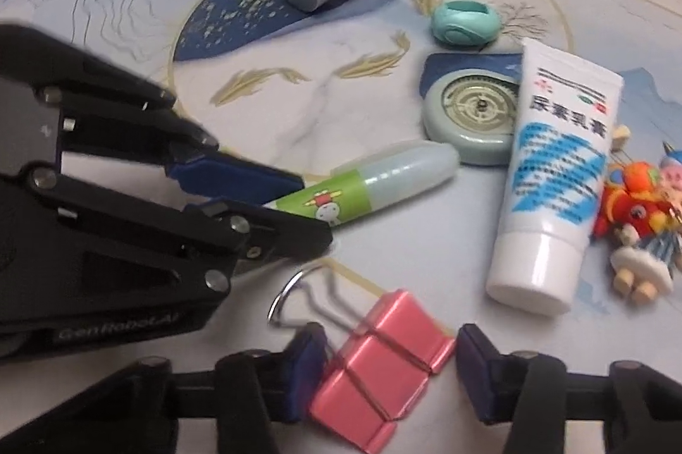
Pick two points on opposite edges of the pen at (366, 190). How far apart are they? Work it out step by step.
Physical span: about 2.2 cm
Edge pixels: (355, 161), (374, 211)
Span in the image = sqrt((374 - 355)^2 + (211 - 161)^2) = 53 px
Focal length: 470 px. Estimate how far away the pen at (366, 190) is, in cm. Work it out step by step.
Depth = focal length * physical span / span in the image = 470 * 2.2 / 53 = 19.5 cm
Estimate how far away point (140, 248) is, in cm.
10.5
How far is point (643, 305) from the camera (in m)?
0.18
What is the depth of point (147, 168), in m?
0.21
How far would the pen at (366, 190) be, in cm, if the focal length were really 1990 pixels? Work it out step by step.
Depth = focal length * physical span / span in the image = 1990 * 2.2 / 53 = 82.6 cm
